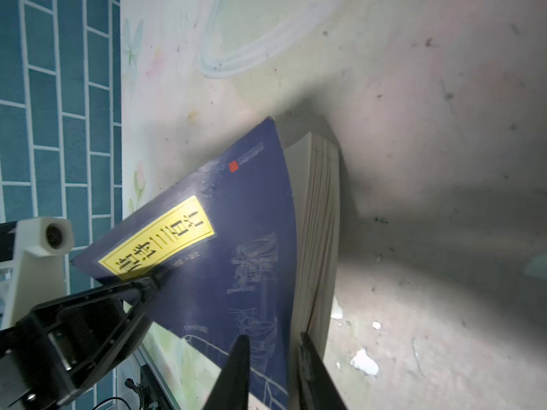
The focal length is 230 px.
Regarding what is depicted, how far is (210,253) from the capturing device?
0.161 m

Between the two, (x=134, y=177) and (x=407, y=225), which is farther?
(x=134, y=177)

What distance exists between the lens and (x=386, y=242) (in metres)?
0.127

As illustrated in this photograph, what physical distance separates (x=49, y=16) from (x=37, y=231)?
1.460ft

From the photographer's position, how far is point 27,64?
39.4 centimetres

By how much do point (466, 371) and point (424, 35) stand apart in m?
0.149

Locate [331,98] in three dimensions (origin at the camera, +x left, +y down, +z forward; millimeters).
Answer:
(-36, -62, 148)

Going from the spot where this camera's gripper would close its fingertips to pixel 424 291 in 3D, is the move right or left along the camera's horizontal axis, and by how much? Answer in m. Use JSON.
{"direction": "right", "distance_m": 0.078}

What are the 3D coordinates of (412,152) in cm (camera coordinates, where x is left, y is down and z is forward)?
(-7.0, -2.4, 11.9)

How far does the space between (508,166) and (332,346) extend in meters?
0.127

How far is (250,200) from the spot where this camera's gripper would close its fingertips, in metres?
0.070

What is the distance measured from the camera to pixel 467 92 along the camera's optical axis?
10.5 centimetres

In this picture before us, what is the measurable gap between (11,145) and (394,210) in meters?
0.588

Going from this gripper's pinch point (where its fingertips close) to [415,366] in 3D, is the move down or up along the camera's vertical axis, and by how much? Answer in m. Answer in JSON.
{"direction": "down", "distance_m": 0.025}

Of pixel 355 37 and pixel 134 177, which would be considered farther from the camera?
pixel 134 177

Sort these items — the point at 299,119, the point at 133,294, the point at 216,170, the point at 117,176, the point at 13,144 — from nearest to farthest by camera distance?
1. the point at 216,170
2. the point at 299,119
3. the point at 133,294
4. the point at 13,144
5. the point at 117,176

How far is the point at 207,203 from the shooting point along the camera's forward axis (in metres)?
0.152

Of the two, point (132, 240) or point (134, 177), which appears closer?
point (132, 240)

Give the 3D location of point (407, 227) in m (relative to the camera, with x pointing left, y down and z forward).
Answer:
(-0.069, 0.011, 0.121)

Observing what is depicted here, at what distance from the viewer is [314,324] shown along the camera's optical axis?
0.359ft

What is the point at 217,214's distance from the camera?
0.494ft

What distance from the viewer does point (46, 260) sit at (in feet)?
0.616

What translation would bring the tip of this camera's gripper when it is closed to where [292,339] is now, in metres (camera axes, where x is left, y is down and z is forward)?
(-0.011, 0.001, 0.006)

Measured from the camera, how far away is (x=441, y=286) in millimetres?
111

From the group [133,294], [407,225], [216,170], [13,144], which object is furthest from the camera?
[13,144]

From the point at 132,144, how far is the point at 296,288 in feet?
1.404

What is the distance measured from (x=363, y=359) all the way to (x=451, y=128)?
0.125m
